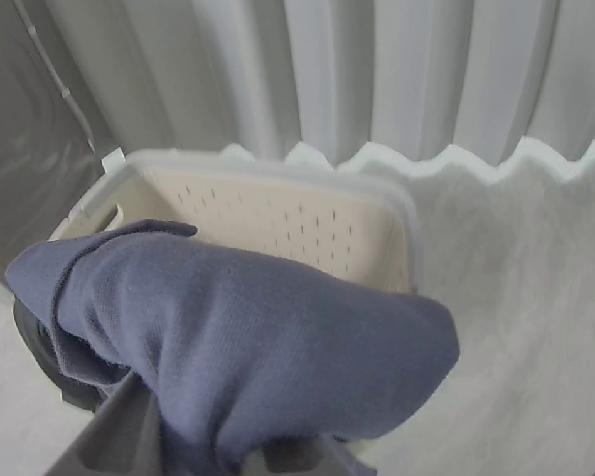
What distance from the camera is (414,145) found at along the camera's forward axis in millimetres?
801

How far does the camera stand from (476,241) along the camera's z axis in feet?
2.319

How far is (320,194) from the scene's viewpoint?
14.54 inches

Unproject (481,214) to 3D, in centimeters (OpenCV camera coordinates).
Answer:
(42.8, -4.1, 74.9)

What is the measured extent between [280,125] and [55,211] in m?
0.579

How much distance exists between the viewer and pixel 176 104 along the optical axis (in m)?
0.727

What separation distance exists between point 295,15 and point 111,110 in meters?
0.549

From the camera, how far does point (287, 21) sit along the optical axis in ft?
2.036

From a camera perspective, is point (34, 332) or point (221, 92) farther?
point (221, 92)

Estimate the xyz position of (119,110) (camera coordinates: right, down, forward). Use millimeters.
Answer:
(-473, -346, 749)

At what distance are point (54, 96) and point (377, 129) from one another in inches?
30.65

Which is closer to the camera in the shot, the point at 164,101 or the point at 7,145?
the point at 7,145

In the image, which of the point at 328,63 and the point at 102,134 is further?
the point at 102,134

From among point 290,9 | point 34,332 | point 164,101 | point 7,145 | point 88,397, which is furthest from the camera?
point 164,101

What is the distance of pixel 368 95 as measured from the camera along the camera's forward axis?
741mm

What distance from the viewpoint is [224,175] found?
1.287 ft

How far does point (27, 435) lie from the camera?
18.27 inches

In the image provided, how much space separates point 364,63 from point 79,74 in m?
0.695

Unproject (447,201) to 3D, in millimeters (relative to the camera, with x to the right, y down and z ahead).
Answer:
(358, -75, 780)

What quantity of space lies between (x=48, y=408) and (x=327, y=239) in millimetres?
632

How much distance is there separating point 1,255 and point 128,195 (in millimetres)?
320

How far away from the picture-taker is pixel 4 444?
44.2 centimetres

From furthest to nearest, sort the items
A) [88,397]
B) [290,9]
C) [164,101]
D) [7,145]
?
[164,101] → [290,9] → [7,145] → [88,397]
